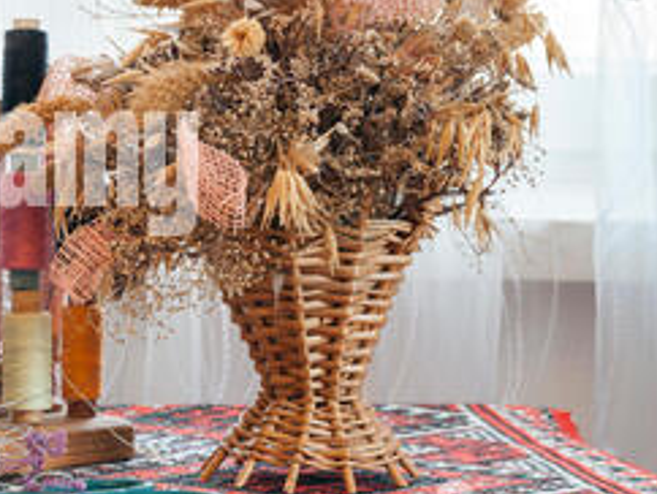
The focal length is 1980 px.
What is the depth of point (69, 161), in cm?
79.7
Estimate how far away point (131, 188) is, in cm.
78.2
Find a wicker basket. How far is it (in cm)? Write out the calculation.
Position in the image: (318, 356)
Edge pixels: (289, 492), (348, 232)
Size in pixels = √((348 - 289)² + (492 - 232)²) = 267 px
Real size ≈ 10.9 cm
Distance from the camera = focal length · real size / size in pixels = 1980 · 10.9 / 267 = 80.8 cm
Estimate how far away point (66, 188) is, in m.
0.80
